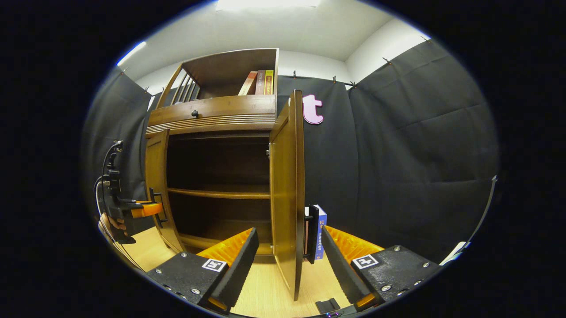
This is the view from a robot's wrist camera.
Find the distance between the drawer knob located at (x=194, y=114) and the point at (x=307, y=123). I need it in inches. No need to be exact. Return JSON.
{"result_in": 32}
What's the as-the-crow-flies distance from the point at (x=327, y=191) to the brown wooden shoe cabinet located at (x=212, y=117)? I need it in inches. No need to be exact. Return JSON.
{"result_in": 36}
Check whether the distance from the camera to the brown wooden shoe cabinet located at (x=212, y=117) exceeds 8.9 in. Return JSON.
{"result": true}
